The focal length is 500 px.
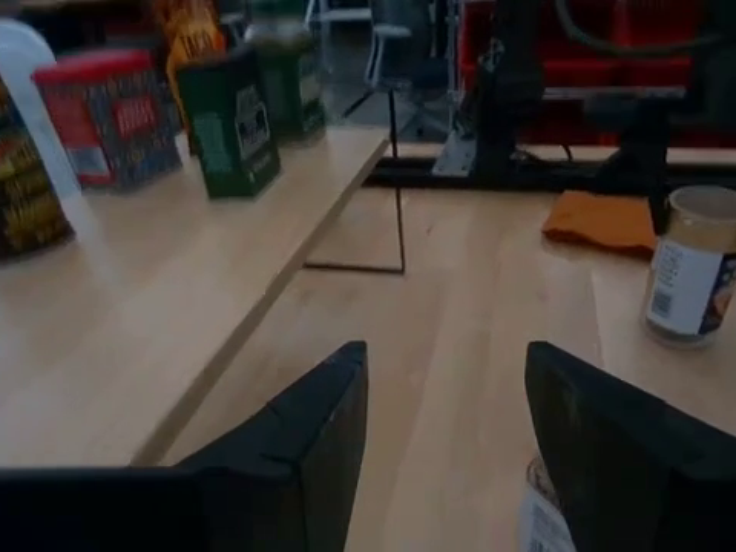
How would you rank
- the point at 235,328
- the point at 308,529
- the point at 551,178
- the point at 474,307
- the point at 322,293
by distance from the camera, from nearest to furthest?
the point at 308,529
the point at 235,328
the point at 474,307
the point at 322,293
the point at 551,178

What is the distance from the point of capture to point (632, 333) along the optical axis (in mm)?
394

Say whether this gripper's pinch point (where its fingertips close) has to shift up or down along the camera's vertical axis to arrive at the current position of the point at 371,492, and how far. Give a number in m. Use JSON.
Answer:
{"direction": "down", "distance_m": 0.111}

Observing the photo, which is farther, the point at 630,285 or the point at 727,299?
the point at 630,285

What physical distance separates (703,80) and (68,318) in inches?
13.84

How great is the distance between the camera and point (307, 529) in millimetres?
63

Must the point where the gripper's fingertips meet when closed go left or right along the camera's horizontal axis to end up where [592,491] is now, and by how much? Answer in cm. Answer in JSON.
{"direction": "right", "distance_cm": 1.7}

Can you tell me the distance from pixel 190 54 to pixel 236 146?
0.436ft

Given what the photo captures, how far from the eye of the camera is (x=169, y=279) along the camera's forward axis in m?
0.247

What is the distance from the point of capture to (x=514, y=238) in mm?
548

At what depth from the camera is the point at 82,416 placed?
0.573 ft

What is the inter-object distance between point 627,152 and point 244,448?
338 millimetres

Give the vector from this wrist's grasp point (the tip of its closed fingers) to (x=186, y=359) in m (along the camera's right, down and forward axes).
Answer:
(-0.087, 0.012, 0.087)

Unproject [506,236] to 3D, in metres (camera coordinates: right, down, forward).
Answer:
(0.157, -0.044, 0.550)

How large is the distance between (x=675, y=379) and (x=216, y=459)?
1.248 ft

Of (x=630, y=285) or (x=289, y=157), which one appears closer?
(x=289, y=157)

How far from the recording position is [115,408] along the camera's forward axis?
0.176 metres

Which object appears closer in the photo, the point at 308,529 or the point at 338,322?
the point at 308,529

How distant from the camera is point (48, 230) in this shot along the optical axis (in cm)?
28.1

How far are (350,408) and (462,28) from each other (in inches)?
80.89

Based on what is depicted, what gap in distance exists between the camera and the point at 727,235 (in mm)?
319

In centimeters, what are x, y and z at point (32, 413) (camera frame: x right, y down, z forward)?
(-11.6, 4.8, 17.9)

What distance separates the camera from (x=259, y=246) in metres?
0.268

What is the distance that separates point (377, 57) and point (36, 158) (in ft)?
10.885

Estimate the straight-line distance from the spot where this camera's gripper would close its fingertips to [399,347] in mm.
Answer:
307

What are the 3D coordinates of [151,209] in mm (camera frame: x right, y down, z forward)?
(-136, -42, 323)

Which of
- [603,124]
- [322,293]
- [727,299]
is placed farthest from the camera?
[322,293]
